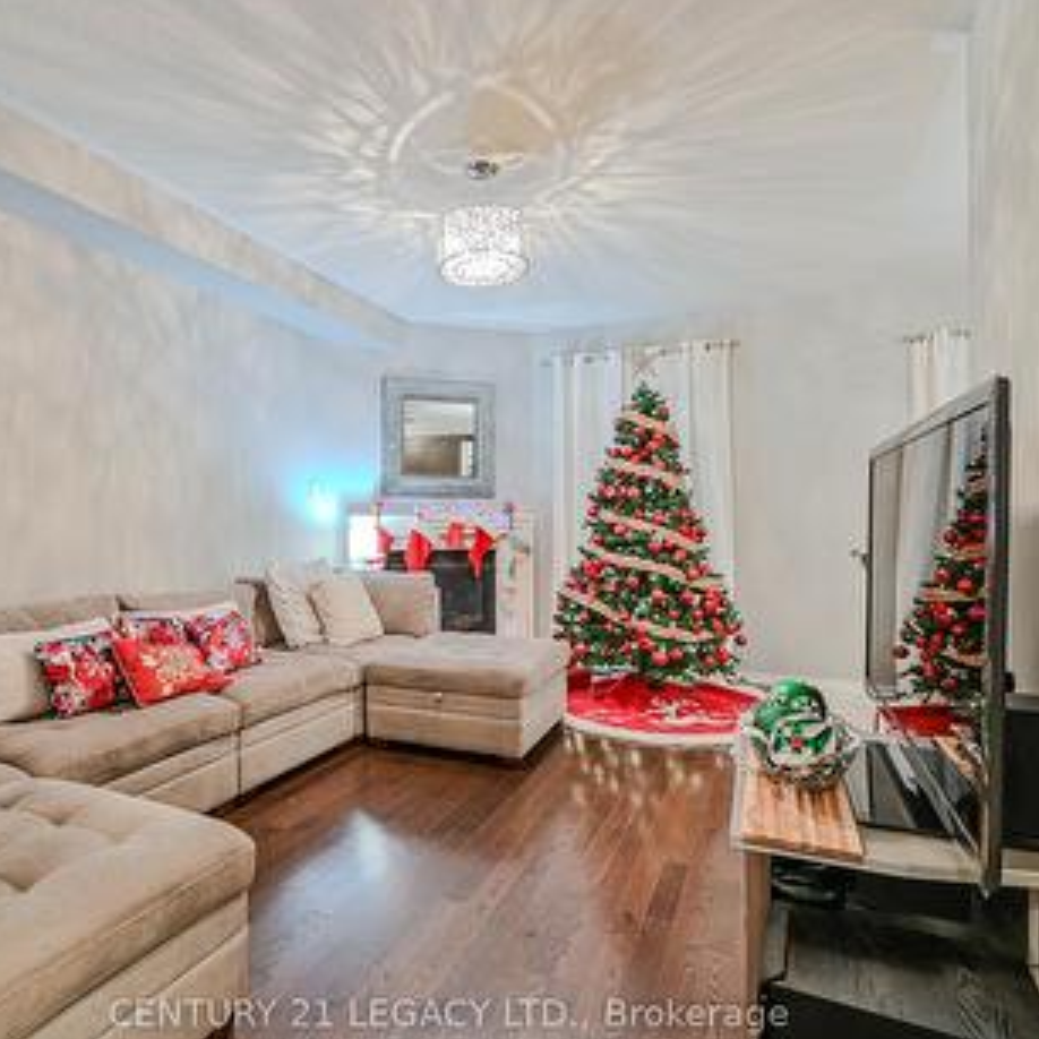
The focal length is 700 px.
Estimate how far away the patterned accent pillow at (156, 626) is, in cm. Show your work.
Endpoints: (114, 627), (187, 629)
True size ≈ 29.9 cm
Size in the image = sqrt((187 - 114)^2 + (629 - 627)^2) = 73 px
Distance = focal length * true size / size in the image = 700 * 29.9 / 73 = 286.7 cm
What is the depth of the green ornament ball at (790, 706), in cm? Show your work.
Endpoints: (751, 718), (827, 703)
True size ≈ 17.7 cm
Size in the image = sqrt((827 - 751)^2 + (718 - 703)^2) = 77 px
Distance = focal length * true size / size in the image = 700 * 17.7 / 77 = 160.9 cm
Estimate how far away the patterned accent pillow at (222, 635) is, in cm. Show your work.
Endpoints: (211, 608), (235, 672)
True size ≈ 30.5 cm
Size in the image = sqrt((235 - 211)^2 + (672 - 608)^2) = 68 px
Distance = focal length * true size / size in the image = 700 * 30.5 / 68 = 314.0 cm
